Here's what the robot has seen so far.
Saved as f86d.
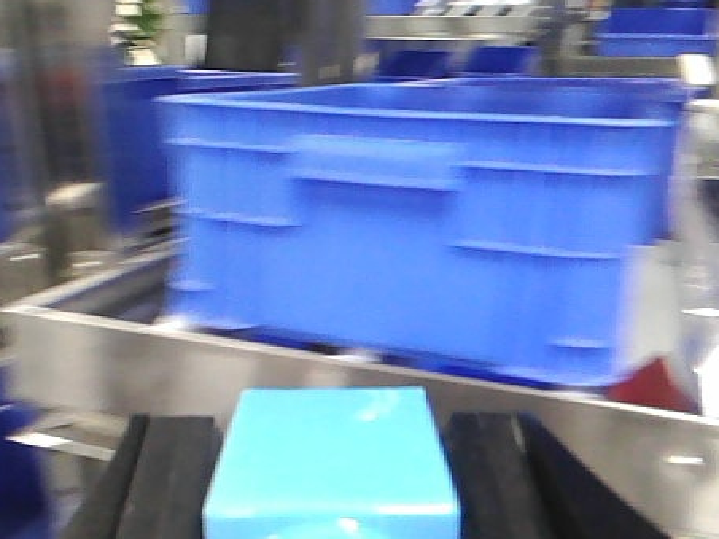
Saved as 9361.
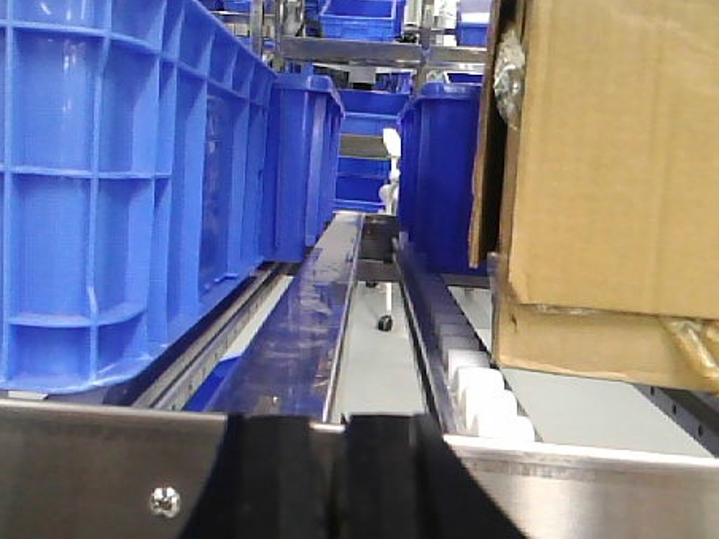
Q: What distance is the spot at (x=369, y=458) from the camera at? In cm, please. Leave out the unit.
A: 10.1
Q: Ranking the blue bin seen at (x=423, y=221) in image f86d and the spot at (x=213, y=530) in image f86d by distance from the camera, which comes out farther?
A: blue bin seen at (x=423, y=221) in image f86d
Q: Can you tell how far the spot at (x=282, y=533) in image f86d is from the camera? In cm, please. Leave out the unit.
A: 9.5
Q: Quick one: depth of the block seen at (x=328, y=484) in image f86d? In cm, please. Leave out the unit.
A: 10.0
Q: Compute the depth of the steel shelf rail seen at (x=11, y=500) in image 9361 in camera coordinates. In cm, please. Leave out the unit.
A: 22.8
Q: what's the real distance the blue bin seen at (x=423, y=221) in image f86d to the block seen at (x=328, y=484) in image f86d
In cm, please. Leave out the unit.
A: 40.9
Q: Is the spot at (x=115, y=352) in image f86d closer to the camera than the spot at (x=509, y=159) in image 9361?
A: No.
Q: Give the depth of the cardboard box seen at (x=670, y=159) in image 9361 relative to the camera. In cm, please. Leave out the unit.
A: 37.4
